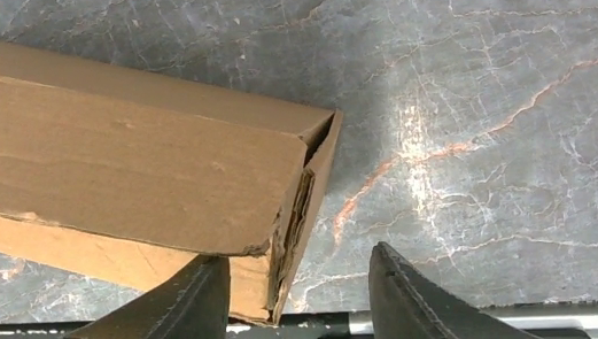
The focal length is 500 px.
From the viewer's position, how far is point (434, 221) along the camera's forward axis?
35.0cm

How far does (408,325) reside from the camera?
9.1 cm

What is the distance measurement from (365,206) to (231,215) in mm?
219

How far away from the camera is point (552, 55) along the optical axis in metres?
0.32

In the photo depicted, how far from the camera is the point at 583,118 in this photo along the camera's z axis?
0.33 meters

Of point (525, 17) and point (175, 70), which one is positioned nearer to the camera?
point (525, 17)

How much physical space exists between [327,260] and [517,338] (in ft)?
0.96

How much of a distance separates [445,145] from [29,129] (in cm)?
25.7

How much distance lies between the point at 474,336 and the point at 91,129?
0.14 metres

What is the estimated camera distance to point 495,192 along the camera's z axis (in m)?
0.34

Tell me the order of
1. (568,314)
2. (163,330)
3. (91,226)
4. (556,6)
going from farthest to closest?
(568,314), (556,6), (91,226), (163,330)

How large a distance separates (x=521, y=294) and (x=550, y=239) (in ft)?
0.15

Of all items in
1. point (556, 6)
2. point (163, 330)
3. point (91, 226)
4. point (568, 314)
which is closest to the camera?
point (163, 330)

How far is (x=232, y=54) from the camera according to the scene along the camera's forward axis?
349 millimetres

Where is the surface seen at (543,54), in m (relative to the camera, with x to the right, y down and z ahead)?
(0.158, -0.074, 0.322)

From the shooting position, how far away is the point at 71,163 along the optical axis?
16.2 cm

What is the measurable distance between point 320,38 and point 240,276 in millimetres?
221

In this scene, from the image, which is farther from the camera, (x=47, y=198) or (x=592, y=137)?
(x=592, y=137)

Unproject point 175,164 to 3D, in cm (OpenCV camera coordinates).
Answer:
(-4.0, -0.1, 16.3)

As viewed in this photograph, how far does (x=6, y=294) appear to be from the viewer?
0.41 meters

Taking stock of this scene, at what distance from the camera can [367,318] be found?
37.0cm

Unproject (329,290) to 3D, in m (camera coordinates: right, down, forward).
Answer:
(0.023, 0.091, 0.369)

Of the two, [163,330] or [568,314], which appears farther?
[568,314]
